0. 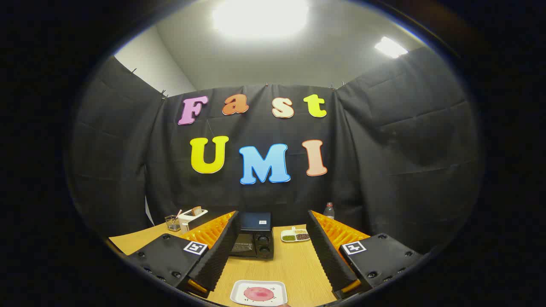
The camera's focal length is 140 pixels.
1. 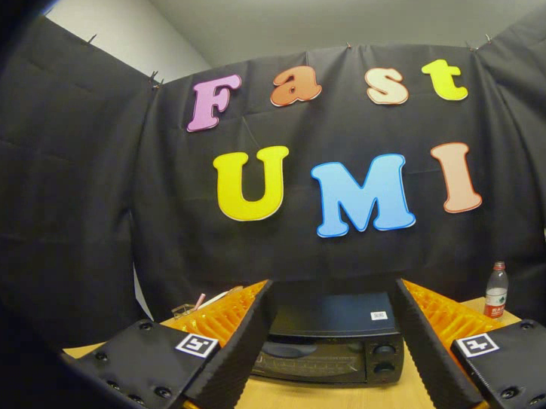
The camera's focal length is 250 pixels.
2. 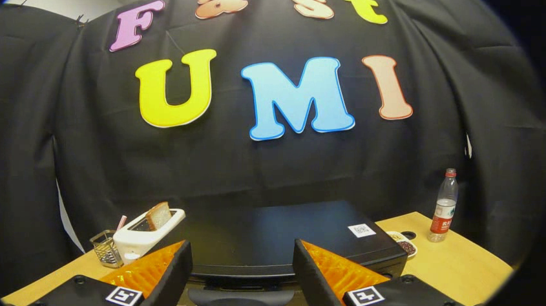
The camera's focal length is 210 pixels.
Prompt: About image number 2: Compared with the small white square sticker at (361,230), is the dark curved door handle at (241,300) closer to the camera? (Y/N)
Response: Y

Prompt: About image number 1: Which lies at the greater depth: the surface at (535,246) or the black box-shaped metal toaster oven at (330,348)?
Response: the surface at (535,246)

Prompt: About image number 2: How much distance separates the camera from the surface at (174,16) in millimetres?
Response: around 678 mm

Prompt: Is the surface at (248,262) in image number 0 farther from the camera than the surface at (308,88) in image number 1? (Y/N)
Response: N

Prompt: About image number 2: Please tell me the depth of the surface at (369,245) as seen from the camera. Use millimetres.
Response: around 215 mm

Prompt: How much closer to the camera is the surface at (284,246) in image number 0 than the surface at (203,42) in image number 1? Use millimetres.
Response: 1745 mm

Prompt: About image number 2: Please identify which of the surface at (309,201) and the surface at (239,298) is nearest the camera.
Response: the surface at (239,298)

